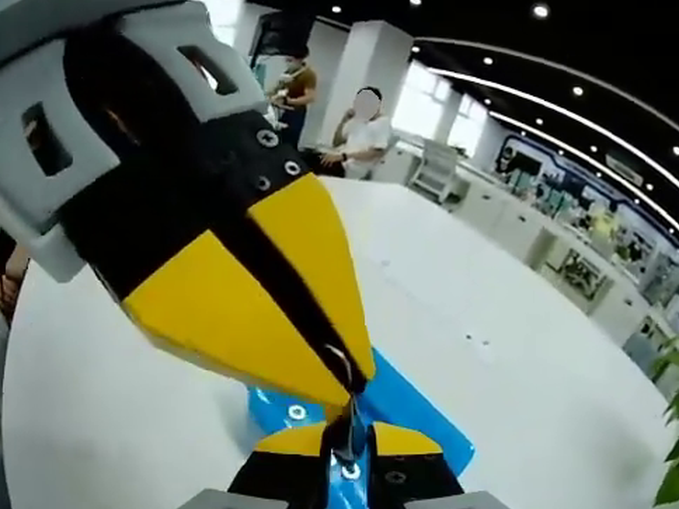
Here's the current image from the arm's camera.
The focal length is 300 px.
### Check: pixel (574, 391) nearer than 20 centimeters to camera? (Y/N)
N

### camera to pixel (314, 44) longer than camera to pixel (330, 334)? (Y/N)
Y

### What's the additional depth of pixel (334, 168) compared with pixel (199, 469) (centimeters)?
192 centimeters

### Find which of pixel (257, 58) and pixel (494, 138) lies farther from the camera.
pixel (494, 138)

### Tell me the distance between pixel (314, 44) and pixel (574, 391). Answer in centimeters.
468 centimeters

